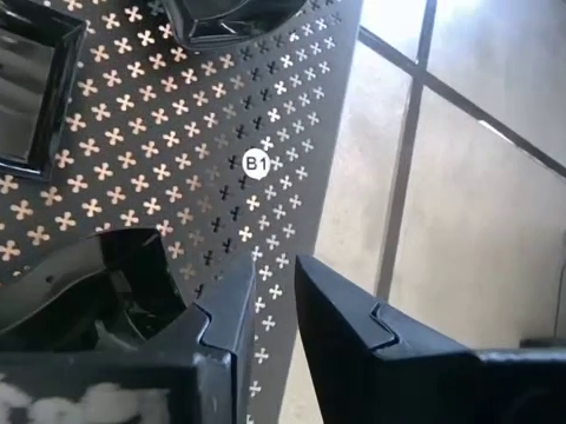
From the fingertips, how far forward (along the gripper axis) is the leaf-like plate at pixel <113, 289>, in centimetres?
2.1 centimeters

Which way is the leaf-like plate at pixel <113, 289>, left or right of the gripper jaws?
left

